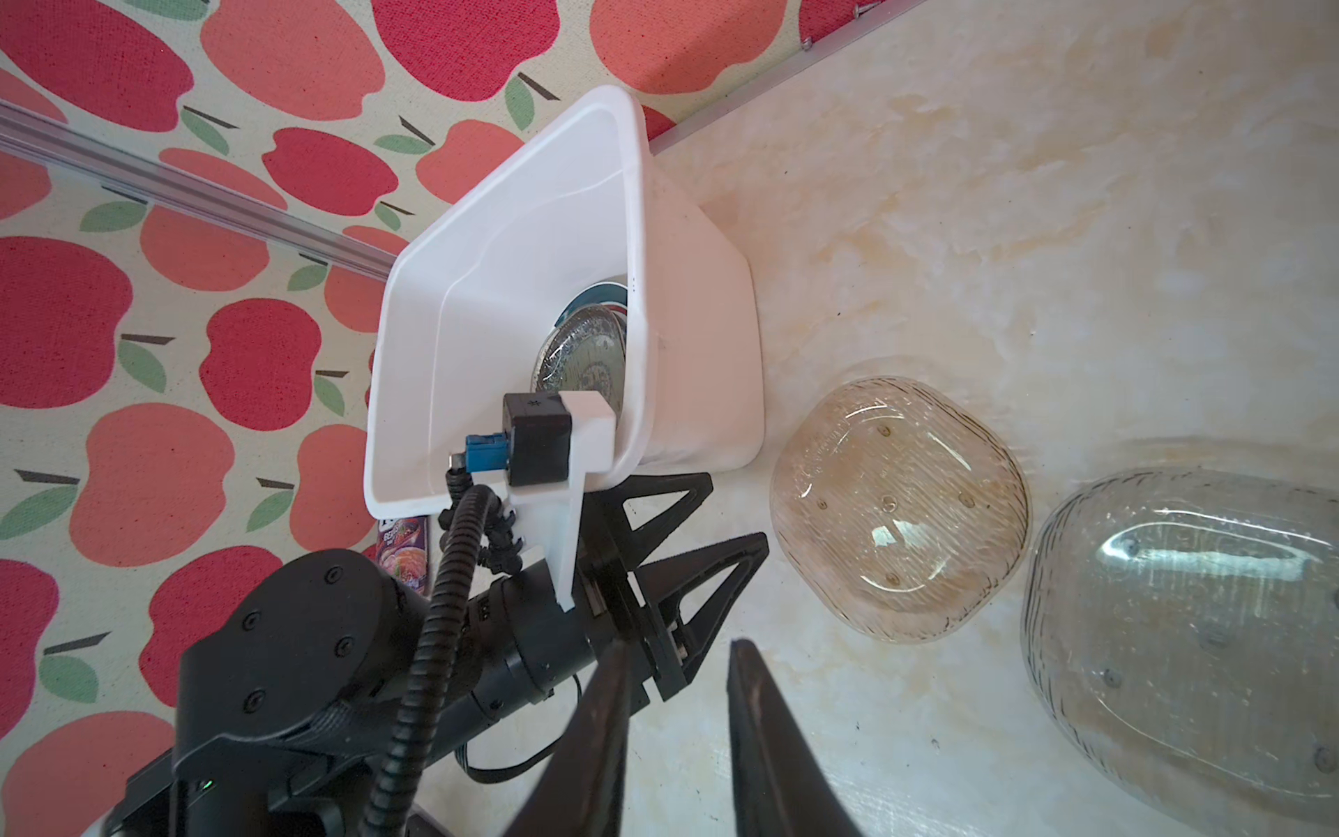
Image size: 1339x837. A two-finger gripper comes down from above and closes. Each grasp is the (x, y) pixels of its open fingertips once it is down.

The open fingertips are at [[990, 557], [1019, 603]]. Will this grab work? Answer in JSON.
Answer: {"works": true}

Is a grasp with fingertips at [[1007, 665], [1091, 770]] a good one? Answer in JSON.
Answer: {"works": false, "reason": "misses"}

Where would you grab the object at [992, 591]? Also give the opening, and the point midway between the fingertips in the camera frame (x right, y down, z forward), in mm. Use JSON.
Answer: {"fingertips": [[956, 583], [998, 626]], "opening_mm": 27, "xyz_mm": [176, 112, 273]}

